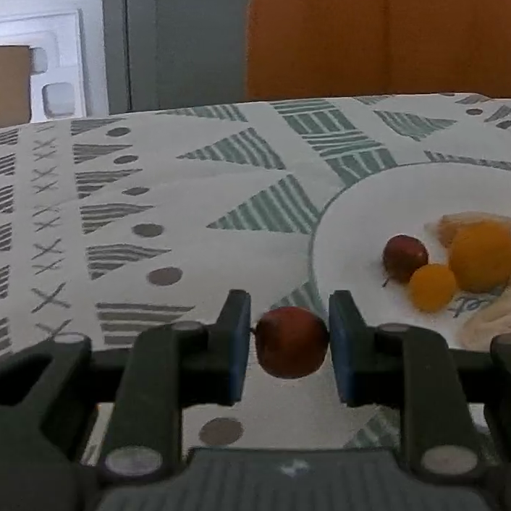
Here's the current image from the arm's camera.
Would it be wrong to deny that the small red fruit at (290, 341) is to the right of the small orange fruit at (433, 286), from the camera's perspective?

no

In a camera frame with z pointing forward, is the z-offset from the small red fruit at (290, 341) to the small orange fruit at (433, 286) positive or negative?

positive

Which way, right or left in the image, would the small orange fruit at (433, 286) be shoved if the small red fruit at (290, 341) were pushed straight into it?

right

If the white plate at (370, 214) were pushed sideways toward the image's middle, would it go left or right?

left

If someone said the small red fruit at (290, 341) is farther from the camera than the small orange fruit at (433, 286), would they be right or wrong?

wrong

